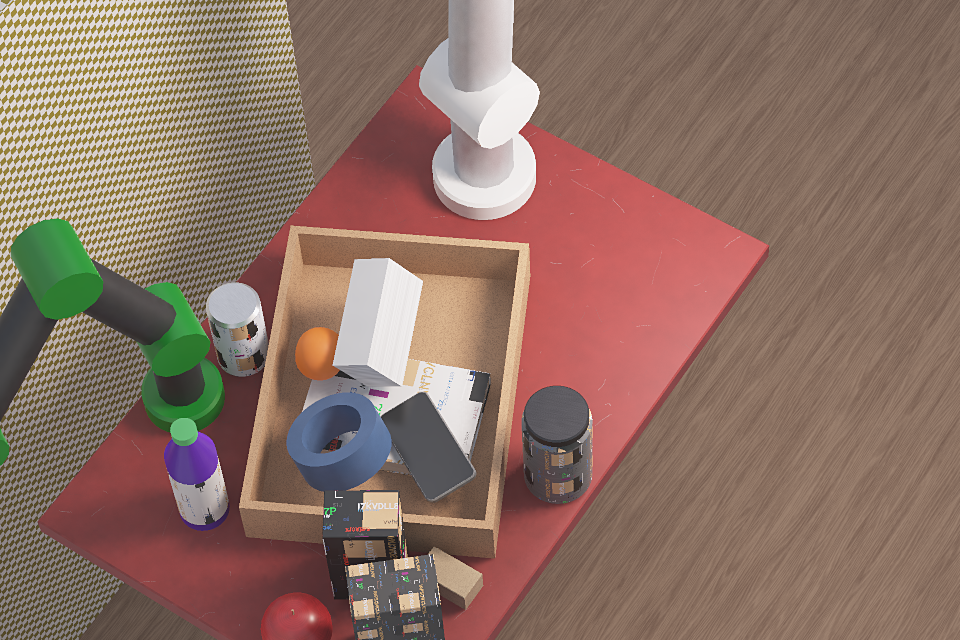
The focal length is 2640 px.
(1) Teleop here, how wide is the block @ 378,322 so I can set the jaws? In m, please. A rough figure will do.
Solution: 0.1 m
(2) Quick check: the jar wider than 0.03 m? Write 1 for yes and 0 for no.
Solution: 1
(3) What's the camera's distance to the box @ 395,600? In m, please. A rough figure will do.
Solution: 2.9 m
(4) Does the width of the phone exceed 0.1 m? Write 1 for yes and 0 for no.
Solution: 0
